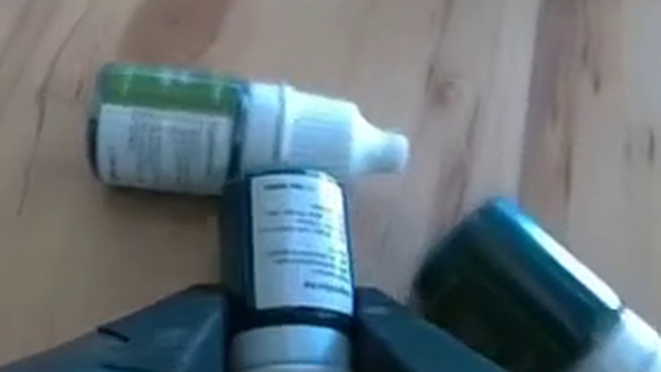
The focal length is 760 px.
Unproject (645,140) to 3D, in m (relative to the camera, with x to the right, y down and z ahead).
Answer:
(0.054, -0.008, 0.141)

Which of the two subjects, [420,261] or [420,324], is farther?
[420,261]

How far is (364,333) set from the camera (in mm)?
93

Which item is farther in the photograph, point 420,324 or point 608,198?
point 608,198

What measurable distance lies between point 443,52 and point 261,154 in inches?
2.01

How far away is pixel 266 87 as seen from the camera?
0.376ft

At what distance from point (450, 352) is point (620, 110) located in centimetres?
7.7

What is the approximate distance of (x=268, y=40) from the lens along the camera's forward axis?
14.1 cm

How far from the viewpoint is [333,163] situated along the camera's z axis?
113 mm

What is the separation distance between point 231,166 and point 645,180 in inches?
2.85

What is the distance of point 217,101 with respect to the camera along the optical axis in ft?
0.362

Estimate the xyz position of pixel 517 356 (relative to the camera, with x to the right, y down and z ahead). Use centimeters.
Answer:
(2.4, 2.3, 10.4)

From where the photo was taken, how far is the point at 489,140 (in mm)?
137

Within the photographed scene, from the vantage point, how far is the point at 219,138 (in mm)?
110

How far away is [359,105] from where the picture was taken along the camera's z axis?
13.6cm

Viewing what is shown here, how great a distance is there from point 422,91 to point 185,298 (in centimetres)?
6.2

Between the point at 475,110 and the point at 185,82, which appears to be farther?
the point at 475,110

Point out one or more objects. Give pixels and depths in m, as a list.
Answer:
- white-labelled bottle [292,245]: 0.100 m
